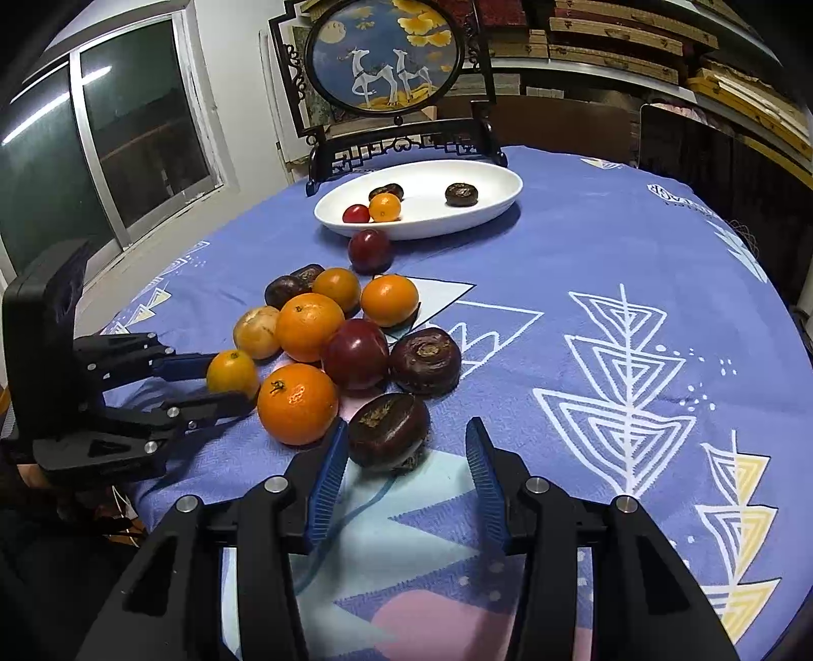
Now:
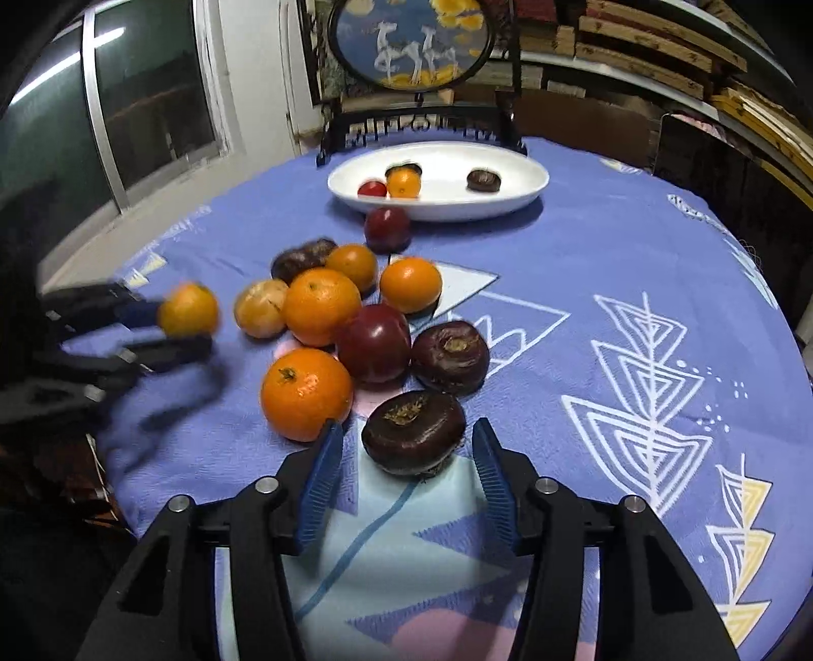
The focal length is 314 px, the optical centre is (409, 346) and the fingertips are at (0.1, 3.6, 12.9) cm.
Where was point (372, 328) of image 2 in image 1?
[352, 342]
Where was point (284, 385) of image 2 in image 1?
[275, 395]
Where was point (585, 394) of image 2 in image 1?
[557, 386]
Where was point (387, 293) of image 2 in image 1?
[367, 310]
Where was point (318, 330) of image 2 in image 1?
[305, 348]
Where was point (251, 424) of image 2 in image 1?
[251, 433]
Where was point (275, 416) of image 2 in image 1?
[270, 423]
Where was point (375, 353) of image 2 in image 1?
[356, 364]
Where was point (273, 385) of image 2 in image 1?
[266, 395]
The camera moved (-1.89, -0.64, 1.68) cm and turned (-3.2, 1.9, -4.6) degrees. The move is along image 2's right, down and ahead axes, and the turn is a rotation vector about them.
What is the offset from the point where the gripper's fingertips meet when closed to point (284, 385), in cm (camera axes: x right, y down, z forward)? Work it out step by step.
Match in image 1: (275, 395)
Lens distortion: too large to triangulate
Estimated depth ≈ 12.6 cm
Right of the camera ≈ -5.3 cm
Down from the camera ≈ 1.6 cm
Offset = (right, down, depth) − fingertips = (-5.3, 1.6, 12.6) − (0.1, 3.6, 12.9) = (-5.4, -2.0, -0.3) cm
Between the fingers? no
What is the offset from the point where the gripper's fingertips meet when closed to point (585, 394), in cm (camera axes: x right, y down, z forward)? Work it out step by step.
Match in image 1: (557, 386)
Lens distortion: too large to triangulate
Estimated depth ≈ 15.1 cm
Right of the camera ≈ 9.6 cm
Down from the camera ≈ 2.6 cm
Offset = (right, down, depth) − fingertips = (9.6, 2.6, 15.1) − (0.1, 3.6, 12.9) = (9.5, -1.0, 2.2) cm
Between the fingers? no
